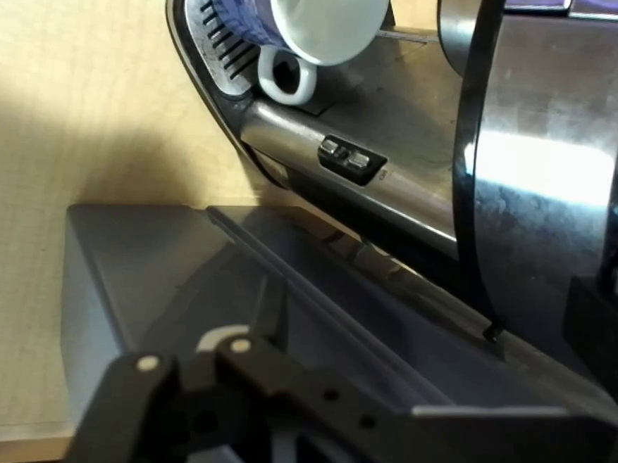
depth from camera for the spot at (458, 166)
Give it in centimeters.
The spot at (458, 166) sits about 18.7 cm away.
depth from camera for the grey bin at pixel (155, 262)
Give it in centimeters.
The grey bin at pixel (155, 262) sits about 29.1 cm away.
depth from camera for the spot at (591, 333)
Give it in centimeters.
The spot at (591, 333) sits about 14.2 cm away.
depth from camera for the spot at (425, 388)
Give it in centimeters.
The spot at (425, 388) sits about 20.0 cm away.
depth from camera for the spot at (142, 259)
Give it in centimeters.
The spot at (142, 259) sits about 29.2 cm away.
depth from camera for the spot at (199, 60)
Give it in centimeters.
The spot at (199, 60) sits about 36.6 cm away.
